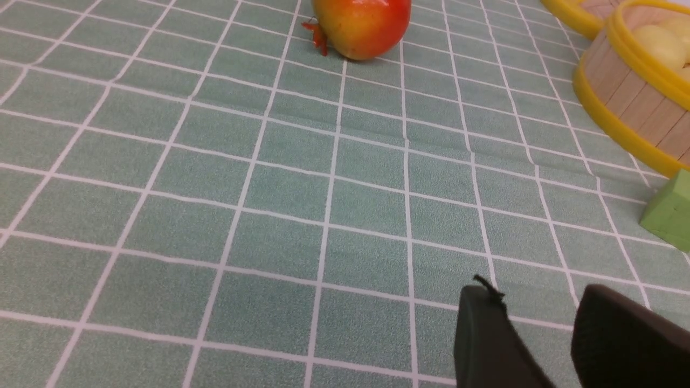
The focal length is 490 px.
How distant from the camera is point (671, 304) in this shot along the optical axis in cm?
29.4

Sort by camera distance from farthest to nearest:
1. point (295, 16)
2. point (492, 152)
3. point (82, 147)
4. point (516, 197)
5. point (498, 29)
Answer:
point (498, 29), point (295, 16), point (492, 152), point (516, 197), point (82, 147)

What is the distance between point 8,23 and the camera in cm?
32.2

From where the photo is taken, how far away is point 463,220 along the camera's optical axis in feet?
0.98

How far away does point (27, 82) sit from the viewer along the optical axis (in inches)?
11.36

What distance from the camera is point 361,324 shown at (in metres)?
0.23

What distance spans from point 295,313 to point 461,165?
169 millimetres

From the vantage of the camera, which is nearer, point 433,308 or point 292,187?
point 433,308

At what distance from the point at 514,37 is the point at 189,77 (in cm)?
34.1

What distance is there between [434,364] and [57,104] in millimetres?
251

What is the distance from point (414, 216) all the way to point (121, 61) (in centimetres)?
21.8

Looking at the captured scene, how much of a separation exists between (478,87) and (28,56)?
33.1 centimetres

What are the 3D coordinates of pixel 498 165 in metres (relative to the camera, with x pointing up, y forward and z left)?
(0.025, 0.348, -0.107)

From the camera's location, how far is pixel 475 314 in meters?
0.10

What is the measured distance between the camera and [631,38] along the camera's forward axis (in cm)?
39.9

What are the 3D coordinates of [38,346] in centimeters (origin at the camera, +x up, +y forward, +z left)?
(-5.7, 19.1, 12.1)

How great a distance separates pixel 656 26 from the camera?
43.9 centimetres

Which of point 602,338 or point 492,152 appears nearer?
point 602,338

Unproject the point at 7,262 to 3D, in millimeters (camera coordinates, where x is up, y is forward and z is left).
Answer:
(-27, 211, 147)

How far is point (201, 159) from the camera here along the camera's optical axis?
10.99 inches

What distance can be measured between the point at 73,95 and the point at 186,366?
7.30 inches

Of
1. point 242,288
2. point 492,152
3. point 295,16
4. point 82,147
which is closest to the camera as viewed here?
point 242,288

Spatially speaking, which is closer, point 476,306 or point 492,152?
point 476,306
